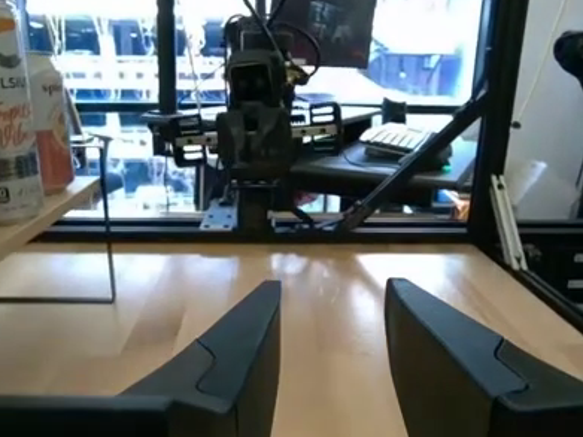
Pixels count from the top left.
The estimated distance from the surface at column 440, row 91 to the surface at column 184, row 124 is 334.5 cm.
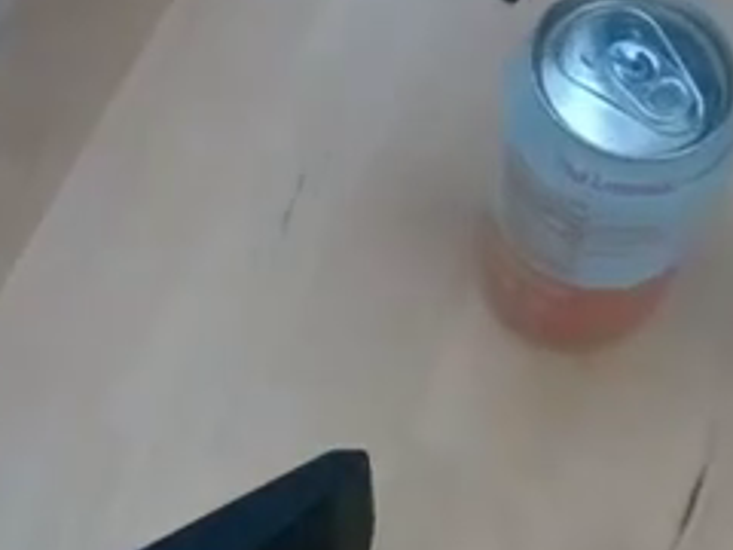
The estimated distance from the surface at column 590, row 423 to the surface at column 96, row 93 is 20.9 cm.
